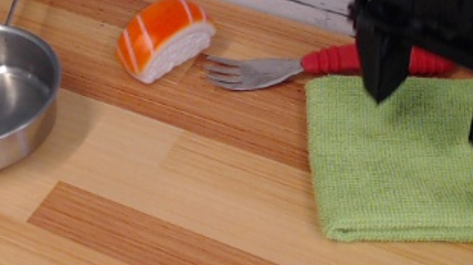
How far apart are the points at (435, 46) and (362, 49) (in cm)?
3.6
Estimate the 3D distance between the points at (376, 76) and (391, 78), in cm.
1.3
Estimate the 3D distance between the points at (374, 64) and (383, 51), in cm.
1.0
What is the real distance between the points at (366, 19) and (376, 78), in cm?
3.4
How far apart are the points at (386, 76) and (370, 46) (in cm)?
2.4
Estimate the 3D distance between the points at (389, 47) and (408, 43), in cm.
1.0
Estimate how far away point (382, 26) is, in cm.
43.1
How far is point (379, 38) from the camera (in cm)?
43.2
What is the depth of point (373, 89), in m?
0.459
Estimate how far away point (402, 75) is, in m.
0.470
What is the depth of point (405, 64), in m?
0.466
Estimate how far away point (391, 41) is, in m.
0.440
